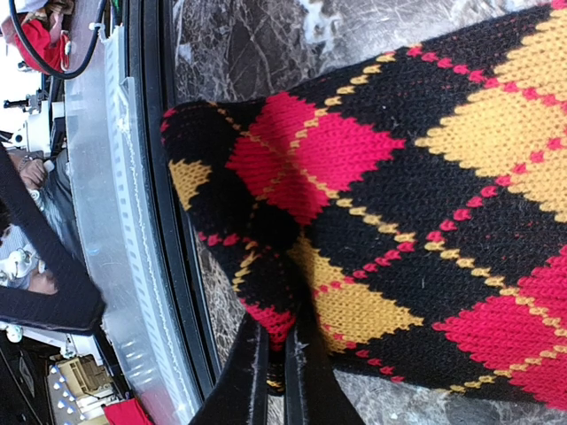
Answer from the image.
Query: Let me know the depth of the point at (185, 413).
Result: 244 mm.
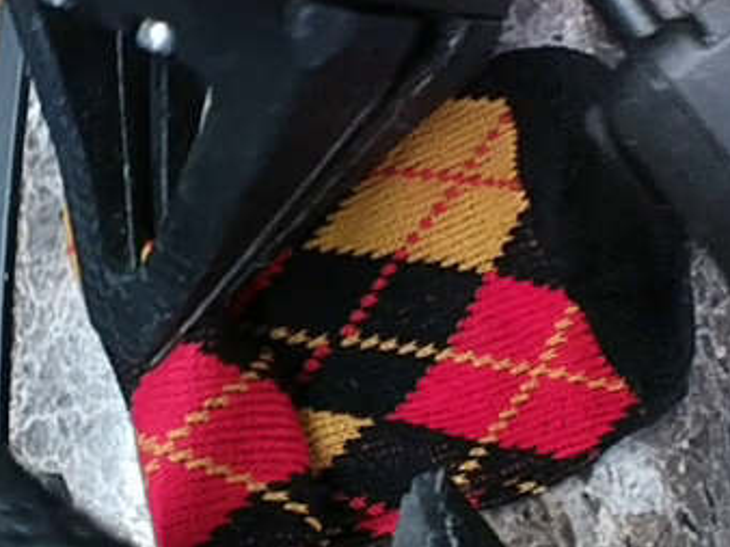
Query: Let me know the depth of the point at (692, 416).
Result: 144 mm.
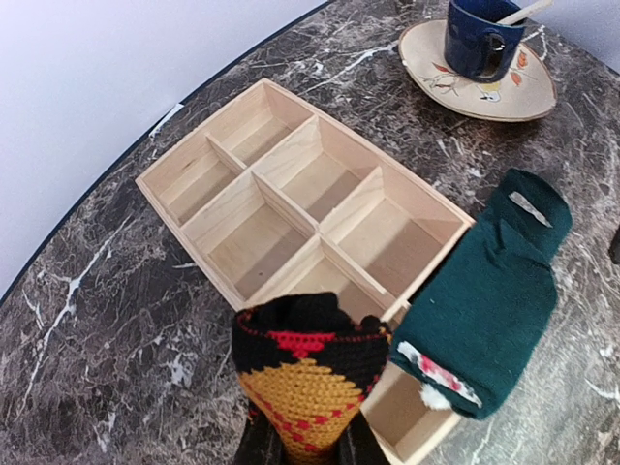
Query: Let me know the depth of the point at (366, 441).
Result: 63 mm.
